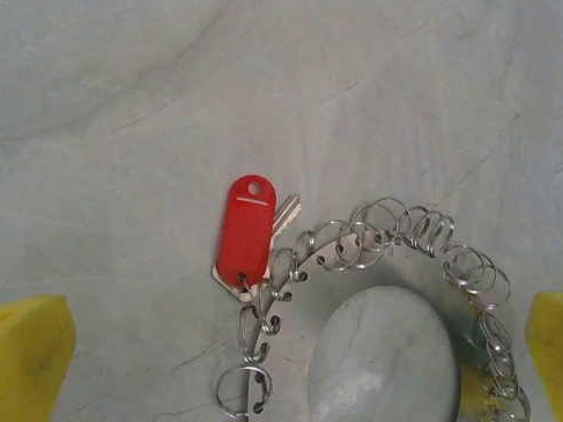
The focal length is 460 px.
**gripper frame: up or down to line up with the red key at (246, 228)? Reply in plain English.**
Move the gripper down.

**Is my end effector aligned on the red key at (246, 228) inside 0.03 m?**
nope

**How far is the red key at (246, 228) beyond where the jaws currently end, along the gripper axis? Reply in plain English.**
About 0.094 m.

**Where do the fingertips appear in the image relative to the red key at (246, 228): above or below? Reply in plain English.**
In the image, the fingertips are below the red key at (246, 228).

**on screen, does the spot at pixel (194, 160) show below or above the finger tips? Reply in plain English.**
The spot at pixel (194, 160) appears above the finger tips in the frame.

